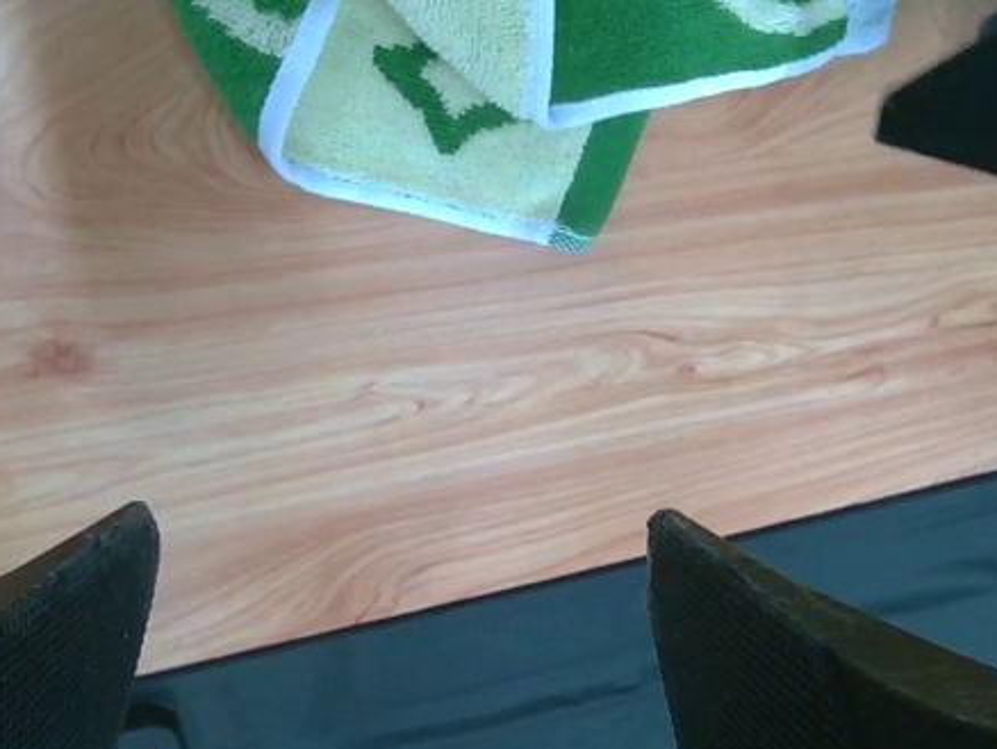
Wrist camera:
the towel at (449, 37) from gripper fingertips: 11.2 cm
